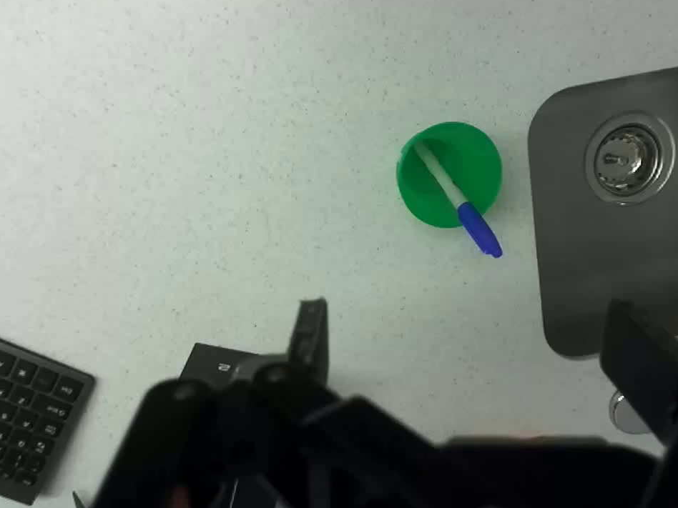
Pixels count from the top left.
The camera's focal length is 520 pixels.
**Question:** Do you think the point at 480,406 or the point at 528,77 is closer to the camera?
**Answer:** point at 528,77

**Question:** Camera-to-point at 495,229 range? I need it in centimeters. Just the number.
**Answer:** 48.3

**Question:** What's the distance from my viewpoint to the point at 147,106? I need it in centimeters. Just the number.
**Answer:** 43.5

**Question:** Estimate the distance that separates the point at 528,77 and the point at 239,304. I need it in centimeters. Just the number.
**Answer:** 32.5

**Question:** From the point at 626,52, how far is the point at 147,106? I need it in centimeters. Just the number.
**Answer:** 41.0

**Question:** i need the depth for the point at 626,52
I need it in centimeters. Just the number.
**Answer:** 44.8

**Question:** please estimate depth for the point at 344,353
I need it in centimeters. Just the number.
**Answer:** 50.6

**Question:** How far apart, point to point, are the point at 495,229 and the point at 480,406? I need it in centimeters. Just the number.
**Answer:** 18.7

